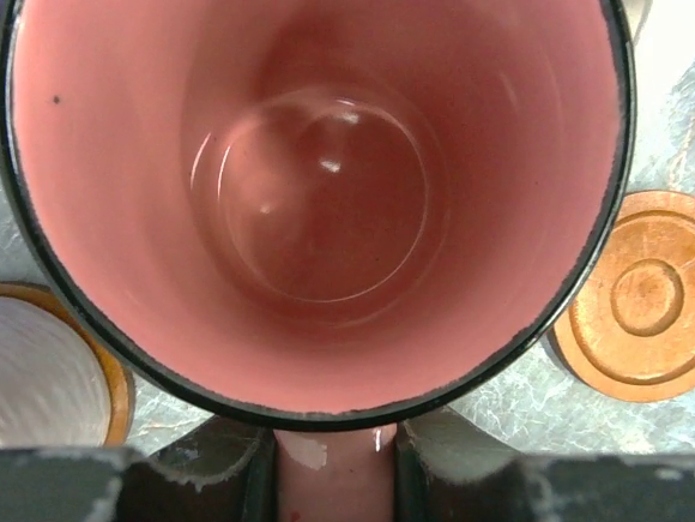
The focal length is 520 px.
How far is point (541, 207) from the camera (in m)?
0.087
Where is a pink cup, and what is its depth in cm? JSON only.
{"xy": [204, 115], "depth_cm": 11.9}
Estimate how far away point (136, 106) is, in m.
0.094
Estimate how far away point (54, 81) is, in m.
0.074
